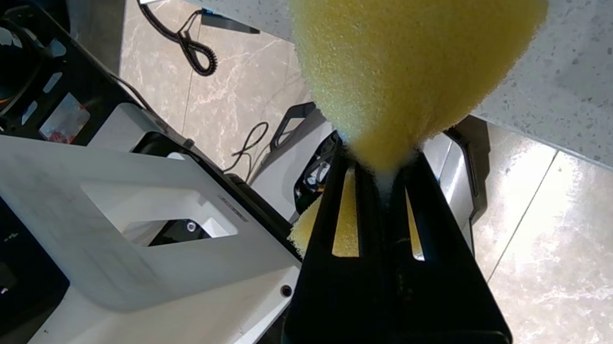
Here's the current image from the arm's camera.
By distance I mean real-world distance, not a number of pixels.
Point (278, 134) and point (164, 211) are 78.0cm apart.
For point (607, 150) versus point (278, 134), the deeper object is point (278, 134).
The distance between the camera and point (227, 134) comes out to 151.7cm.
Between point (534, 223) and point (251, 287), the nearer to the camera turns out to be point (251, 287).
The distance from the camera to point (166, 246) is 27.3cm.
The distance from the camera to point (164, 211) is 37.9cm.
